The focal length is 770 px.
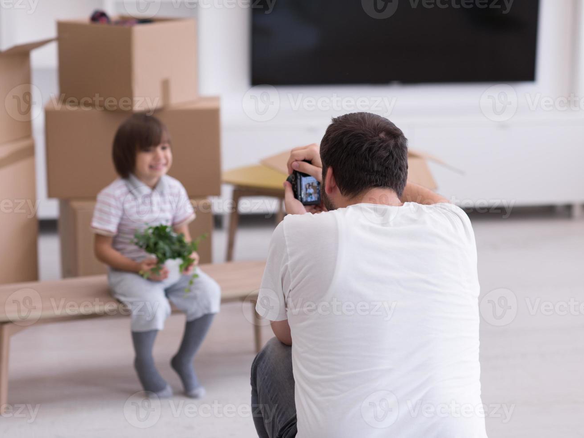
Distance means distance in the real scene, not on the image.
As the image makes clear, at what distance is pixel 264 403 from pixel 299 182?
1.57 ft

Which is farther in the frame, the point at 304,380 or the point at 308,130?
the point at 308,130

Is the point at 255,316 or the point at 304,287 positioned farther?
the point at 255,316

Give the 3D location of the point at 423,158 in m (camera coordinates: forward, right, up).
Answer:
(3.03, 0.51, 0.24)

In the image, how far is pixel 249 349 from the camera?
2.85 metres

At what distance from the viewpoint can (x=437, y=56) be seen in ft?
15.3

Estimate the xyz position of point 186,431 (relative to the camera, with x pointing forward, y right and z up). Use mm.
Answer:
(2262, -307, -619)

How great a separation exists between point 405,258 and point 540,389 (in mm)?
1434

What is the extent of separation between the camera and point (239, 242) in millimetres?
4254

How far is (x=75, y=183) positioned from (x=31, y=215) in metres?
0.24

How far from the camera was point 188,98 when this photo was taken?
10.1 ft

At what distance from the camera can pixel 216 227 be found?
4.59 metres

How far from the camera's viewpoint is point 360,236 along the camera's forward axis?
1320mm

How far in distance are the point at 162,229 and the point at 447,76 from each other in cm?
284

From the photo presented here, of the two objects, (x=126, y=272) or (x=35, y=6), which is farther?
(x=35, y=6)

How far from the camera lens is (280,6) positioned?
445cm

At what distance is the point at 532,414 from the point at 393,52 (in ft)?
9.12

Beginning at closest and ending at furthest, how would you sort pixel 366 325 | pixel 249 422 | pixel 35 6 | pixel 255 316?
pixel 366 325
pixel 249 422
pixel 255 316
pixel 35 6

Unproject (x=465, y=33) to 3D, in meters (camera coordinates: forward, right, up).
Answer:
(4.66, 1.05, 1.12)

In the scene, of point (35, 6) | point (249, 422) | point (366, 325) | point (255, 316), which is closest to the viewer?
point (366, 325)

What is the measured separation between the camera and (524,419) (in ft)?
7.66

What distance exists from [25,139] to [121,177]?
2.40 feet

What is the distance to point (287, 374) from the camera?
159cm
